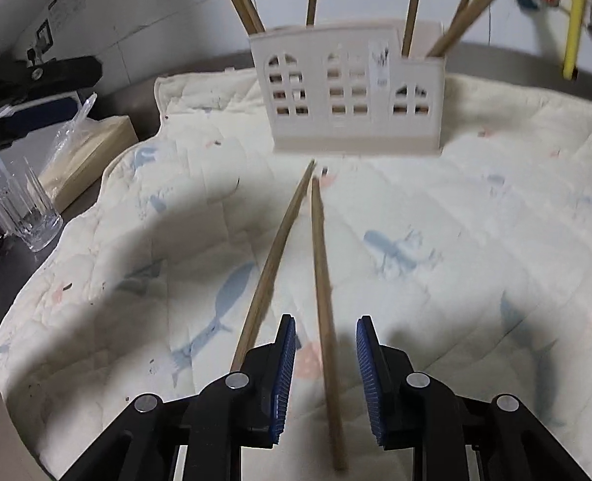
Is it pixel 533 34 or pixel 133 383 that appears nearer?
pixel 133 383

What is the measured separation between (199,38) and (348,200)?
411mm

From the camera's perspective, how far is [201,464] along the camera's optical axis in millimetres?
49

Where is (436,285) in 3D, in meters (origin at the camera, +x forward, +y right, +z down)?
(0.178, 0.090, 0.029)

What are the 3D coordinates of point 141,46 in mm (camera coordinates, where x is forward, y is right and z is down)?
(446, -312, -379)

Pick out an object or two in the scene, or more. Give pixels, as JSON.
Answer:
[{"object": "clear glass", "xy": [29, 209]}]

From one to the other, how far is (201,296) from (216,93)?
1.154 feet

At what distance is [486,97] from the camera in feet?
0.995

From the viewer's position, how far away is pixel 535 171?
9.62 inches

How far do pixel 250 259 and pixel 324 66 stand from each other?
0.629ft

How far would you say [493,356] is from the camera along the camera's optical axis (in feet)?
0.438

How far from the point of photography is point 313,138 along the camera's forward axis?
316 mm

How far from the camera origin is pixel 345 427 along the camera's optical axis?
0.126 meters

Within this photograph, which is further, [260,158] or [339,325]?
[260,158]

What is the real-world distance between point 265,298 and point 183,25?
19.44 inches

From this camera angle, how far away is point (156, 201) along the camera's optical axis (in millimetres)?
323

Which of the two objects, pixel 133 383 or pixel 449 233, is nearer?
pixel 133 383

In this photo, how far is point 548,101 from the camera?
0.264 m
